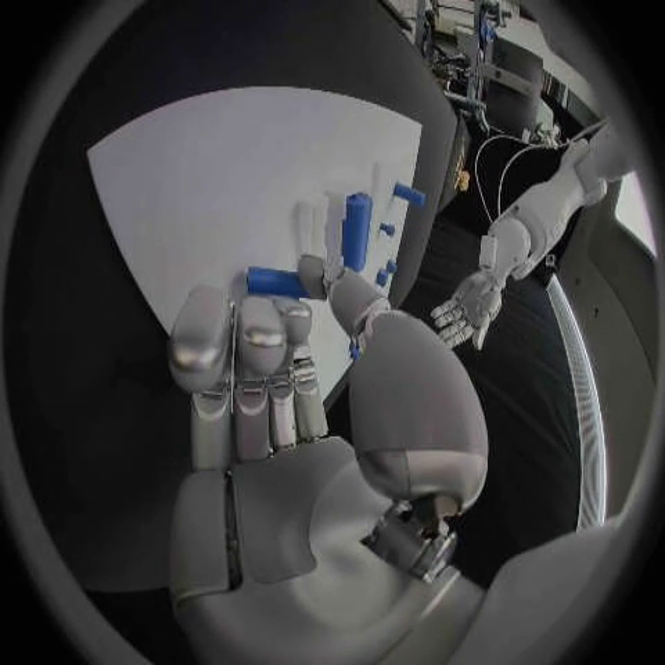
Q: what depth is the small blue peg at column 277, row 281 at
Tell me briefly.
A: About 118 millimeters.
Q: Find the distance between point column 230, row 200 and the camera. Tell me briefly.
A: That's 87 millimeters.
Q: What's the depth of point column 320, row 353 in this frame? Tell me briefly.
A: 270 millimeters or so.
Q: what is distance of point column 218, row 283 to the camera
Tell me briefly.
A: The camera is 104 millimeters from point column 218, row 283.
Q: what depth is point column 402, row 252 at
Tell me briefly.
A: Estimated at 421 millimeters.
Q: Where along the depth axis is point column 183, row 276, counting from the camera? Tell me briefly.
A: It's 83 millimeters away.
